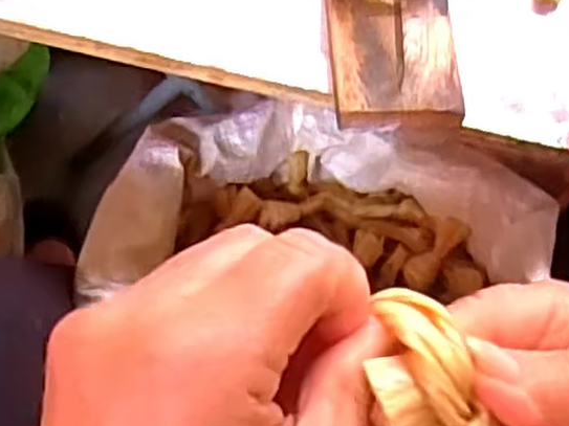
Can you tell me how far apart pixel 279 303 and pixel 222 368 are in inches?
0.76

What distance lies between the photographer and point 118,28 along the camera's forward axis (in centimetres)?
41.7

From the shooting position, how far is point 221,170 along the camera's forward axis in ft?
1.739

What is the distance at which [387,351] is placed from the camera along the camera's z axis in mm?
202

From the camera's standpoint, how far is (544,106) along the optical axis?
402 mm

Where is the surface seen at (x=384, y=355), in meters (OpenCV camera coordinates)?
(0.025, 0.036, 0.202)

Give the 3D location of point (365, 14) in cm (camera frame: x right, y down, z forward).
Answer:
(4.0, -9.9, 39.8)

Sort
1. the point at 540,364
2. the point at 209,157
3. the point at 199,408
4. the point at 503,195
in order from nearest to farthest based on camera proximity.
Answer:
the point at 199,408
the point at 540,364
the point at 503,195
the point at 209,157

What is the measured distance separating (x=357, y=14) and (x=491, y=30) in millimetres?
79

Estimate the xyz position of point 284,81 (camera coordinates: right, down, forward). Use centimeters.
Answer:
(0.0, -6.6, 40.5)

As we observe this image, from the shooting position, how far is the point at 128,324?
0.168 m

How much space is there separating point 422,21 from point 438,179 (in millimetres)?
112

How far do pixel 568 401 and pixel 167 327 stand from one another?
0.349 ft

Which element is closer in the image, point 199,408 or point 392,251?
point 199,408

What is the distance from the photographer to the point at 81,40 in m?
0.416

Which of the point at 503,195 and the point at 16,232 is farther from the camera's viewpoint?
the point at 16,232

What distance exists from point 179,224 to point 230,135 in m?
0.066

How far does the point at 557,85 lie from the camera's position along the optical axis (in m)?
0.409

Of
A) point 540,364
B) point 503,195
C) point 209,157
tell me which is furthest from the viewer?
point 209,157

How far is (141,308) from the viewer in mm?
173

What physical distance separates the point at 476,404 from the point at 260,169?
0.354m

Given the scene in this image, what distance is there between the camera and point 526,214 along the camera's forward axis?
0.444m
